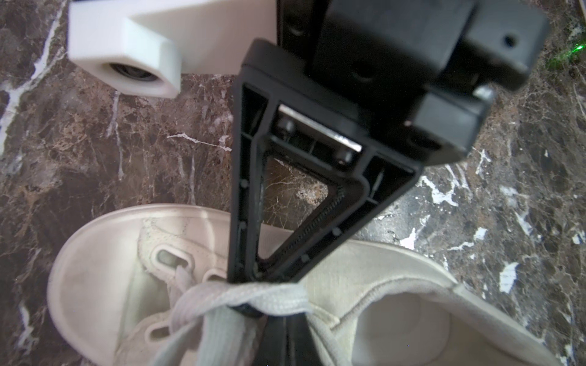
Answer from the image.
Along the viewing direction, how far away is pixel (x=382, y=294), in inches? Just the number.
3.6
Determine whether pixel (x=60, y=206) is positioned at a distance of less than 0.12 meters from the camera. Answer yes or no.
no
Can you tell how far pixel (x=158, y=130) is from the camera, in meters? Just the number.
0.177
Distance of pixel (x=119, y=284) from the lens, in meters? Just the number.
0.108
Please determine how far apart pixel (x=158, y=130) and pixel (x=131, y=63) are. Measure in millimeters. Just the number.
109
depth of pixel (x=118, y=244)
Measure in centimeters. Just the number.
11.2
